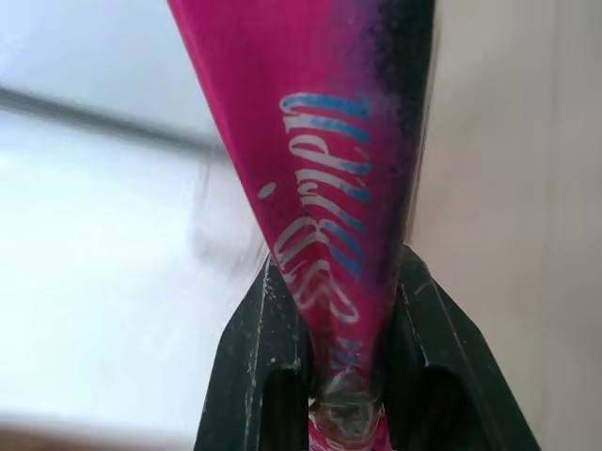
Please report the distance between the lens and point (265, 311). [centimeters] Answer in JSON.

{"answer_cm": 6.3}

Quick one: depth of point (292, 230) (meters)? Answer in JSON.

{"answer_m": 0.057}

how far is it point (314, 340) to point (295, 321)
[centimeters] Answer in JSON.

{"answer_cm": 0.7}

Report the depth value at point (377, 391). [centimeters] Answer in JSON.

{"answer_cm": 6.8}

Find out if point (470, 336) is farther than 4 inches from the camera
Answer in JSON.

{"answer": false}

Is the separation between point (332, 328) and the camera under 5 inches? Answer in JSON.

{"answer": true}

